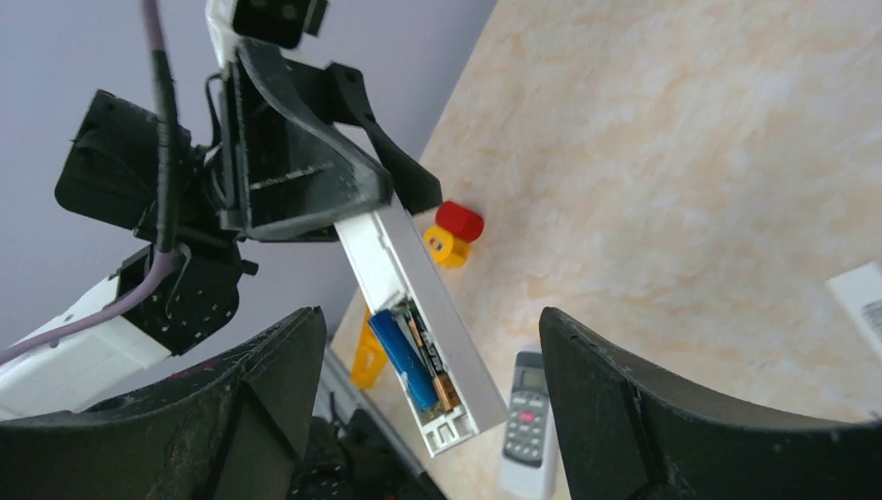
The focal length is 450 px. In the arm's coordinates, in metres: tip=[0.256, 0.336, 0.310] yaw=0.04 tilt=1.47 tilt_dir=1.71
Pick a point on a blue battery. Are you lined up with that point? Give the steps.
Blue battery: pixel (384, 325)
Spot straight below the gripper: (704, 432)
Offset right in the picture ≈ -0.035 m
Offset up in the picture ≈ 0.009 m
Picture right, in the arm's axes = (cos(yaw), sin(yaw)) = (cos(0.04), sin(0.04)) = (0.999, 0.040)
Picture up, in the arm's axes = (-sin(yaw), cos(yaw)) = (-0.040, 0.999)
Move = offset right × picture right + offset up × picture up = -0.035 × (0.999, 0.040) + 0.009 × (-0.040, 0.999) = (-0.035, 0.008) m
New position = tip + move = (0.256, 0.336) + (-0.035, 0.008) = (0.221, 0.344) m
Distance to move = √((-0.035)² + 0.008²) = 0.036 m
Lined up (within 0.02 m)? 0.036 ≥ 0.02, so no
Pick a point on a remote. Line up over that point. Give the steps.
Remote: pixel (527, 466)
Spot straight below the gripper: (704, 432)
Offset right in the picture ≈ -0.150 m
Offset up in the picture ≈ -0.011 m
Picture right, in the arm's axes = (cos(yaw), sin(yaw)) = (cos(0.04), sin(0.04)) = (0.999, 0.040)
Picture up, in the arm's axes = (-sin(yaw), cos(yaw)) = (-0.040, 0.999)
Move = offset right × picture right + offset up × picture up = -0.150 × (0.999, 0.040) + (-0.011) × (-0.040, 0.999) = (-0.149, -0.017) m
New position = tip + move = (0.256, 0.336) + (-0.149, -0.017) = (0.107, 0.319) m
Distance to move = √((-0.149)² + (-0.017)²) = 0.150 m
Lined up before moving (within 0.02 m)? 0.150 ≥ 0.02, so no
